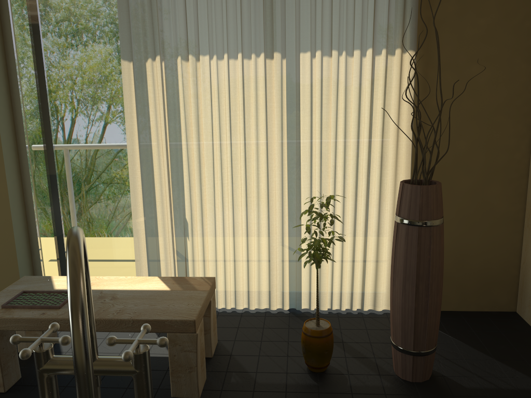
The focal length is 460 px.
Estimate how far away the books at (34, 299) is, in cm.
231.3
